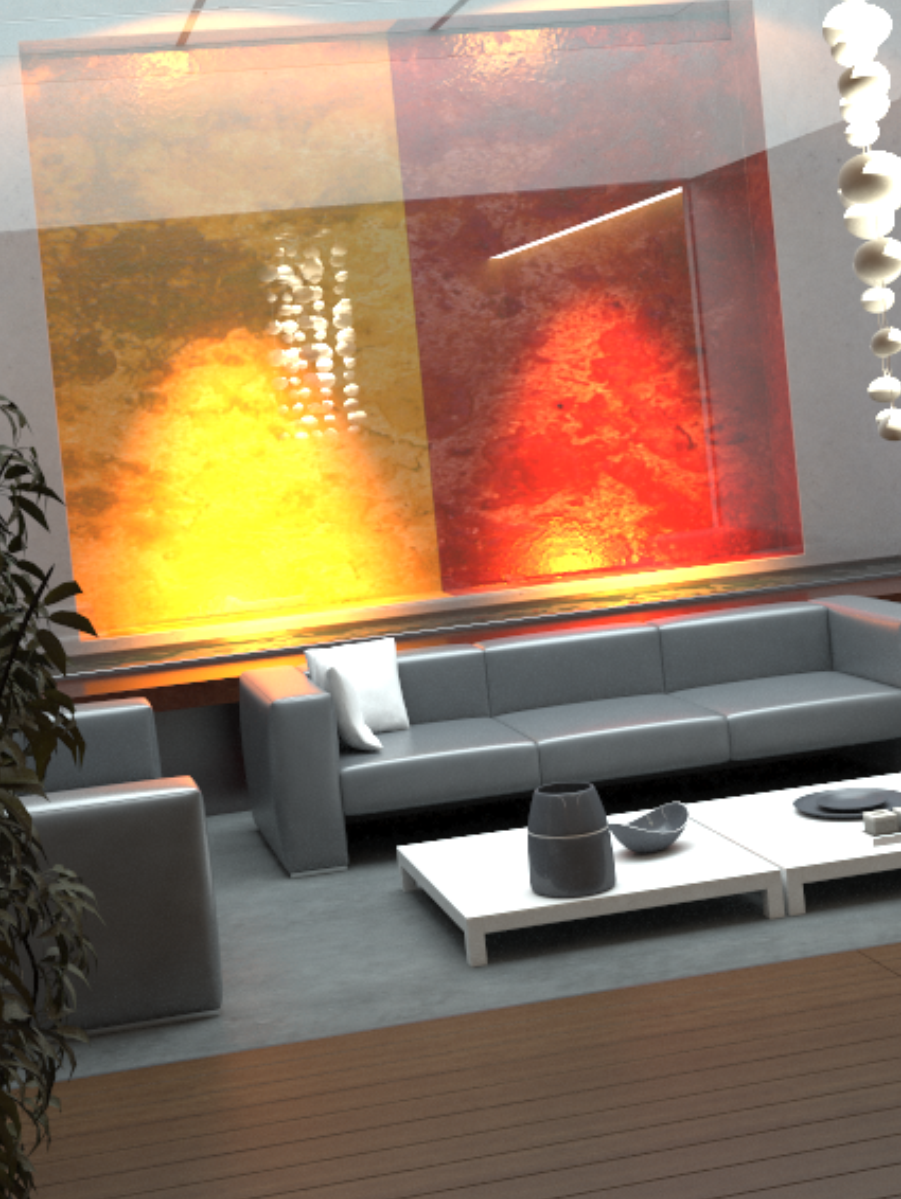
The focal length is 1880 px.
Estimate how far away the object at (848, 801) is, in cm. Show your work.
Edge pixels: (815, 804), (889, 802)
Real span ≈ 25.6 cm
Apparent span = √((889 − 815)² + (804 − 802)²) = 74 px
Depth = focal length × real span / apparent span = 1880 × 25.6 / 74 = 650.4 cm
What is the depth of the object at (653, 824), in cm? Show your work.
Edge pixels: (615, 837), (688, 811)
Real span ≈ 25.3 cm
Apparent span = √((688 − 615)² + (837 − 811)²) = 77 px
Depth = focal length × real span / apparent span = 1880 × 25.3 / 77 = 617.7 cm
